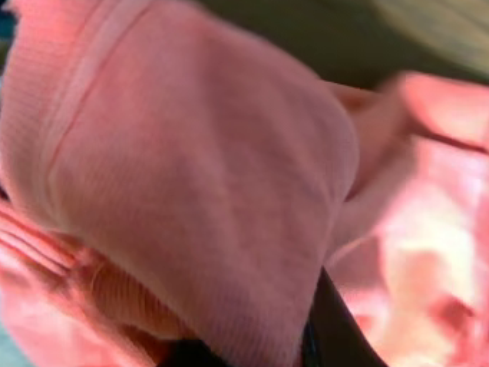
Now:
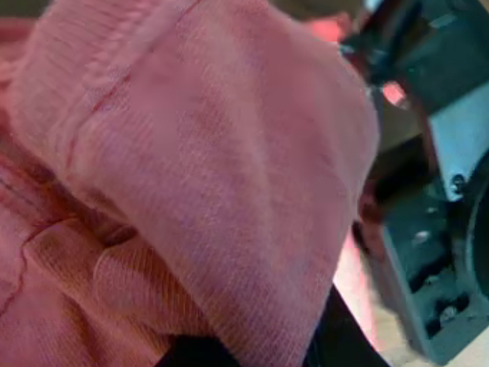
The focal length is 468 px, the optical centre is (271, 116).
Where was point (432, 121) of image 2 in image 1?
out of view
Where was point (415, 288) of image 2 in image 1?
out of view
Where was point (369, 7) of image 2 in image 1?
out of view
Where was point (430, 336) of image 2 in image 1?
out of view
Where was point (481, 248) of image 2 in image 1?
out of view
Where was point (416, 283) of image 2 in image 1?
out of view
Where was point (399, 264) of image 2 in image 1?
out of view
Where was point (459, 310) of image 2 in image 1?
out of view
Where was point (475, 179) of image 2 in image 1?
out of view
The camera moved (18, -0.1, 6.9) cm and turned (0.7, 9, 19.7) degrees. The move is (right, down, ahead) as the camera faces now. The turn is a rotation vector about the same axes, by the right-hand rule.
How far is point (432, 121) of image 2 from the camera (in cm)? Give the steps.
Same point in image 1: out of view, so can't triangulate
Depth: about 14.9 cm
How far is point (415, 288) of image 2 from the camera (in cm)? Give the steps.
Same point in image 1: out of view, so can't triangulate
Depth: about 16.2 cm
